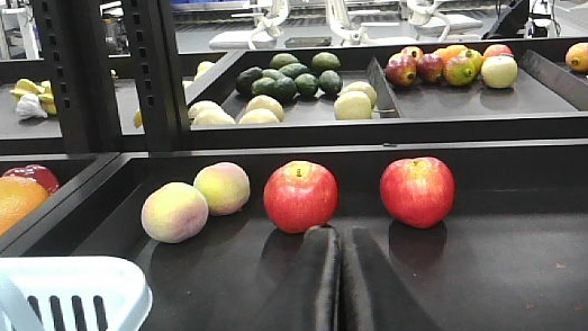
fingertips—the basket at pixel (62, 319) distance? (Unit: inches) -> 14.7
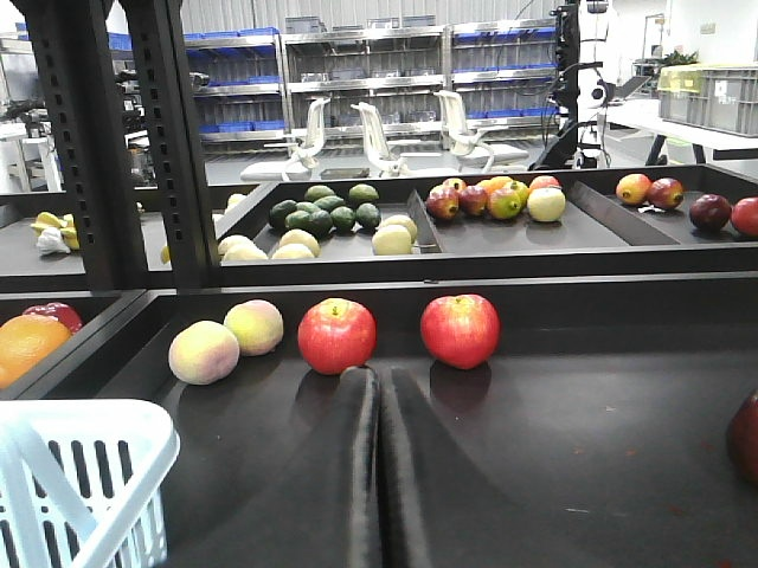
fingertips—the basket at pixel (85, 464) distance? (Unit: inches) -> 14.5
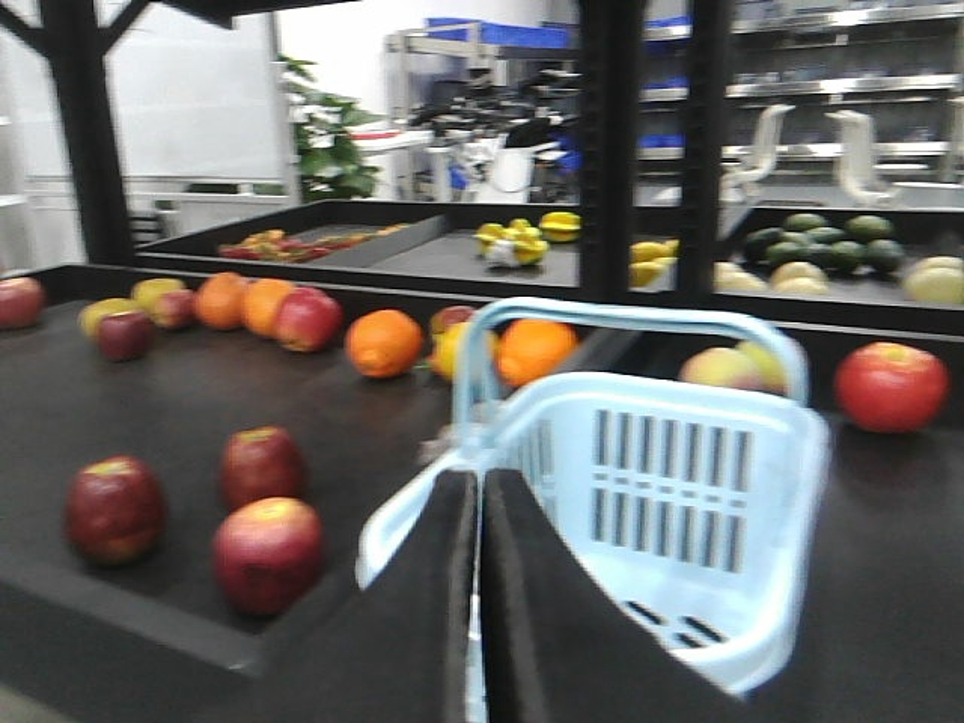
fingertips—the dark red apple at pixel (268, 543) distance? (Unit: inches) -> 17.6
